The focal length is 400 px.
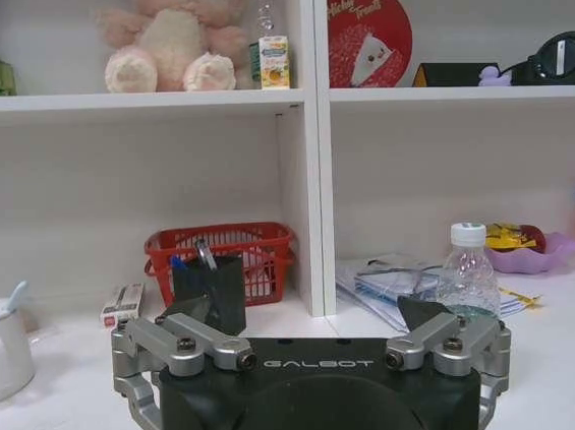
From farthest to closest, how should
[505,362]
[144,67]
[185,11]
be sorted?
[185,11], [144,67], [505,362]

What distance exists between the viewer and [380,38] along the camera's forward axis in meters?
0.74

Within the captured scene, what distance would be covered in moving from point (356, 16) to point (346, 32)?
34 millimetres

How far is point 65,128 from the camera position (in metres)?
0.73

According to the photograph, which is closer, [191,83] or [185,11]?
[191,83]

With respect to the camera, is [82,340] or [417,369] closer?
[417,369]

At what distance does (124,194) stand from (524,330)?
70.3 centimetres

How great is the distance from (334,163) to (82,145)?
1.606 feet

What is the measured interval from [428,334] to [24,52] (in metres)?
0.83

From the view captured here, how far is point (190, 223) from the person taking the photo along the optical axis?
79.7 cm

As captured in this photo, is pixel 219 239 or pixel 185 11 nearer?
pixel 185 11

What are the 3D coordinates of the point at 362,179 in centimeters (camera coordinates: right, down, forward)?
(16.1, -7.6, 85.2)

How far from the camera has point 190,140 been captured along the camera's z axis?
77.3cm

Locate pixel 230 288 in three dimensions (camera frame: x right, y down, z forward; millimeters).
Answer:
(-79, 102, 552)

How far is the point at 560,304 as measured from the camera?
24.57 inches

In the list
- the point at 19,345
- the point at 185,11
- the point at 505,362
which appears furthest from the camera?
the point at 185,11

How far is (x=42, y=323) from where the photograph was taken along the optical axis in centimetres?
63.3

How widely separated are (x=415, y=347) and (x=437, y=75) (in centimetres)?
72.9

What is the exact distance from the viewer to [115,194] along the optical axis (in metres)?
0.76

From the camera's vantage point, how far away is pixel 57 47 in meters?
0.70

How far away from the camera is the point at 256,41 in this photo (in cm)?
65.6

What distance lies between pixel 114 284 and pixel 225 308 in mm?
356

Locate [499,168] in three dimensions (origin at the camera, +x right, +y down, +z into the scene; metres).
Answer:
(0.487, -0.108, 0.912)
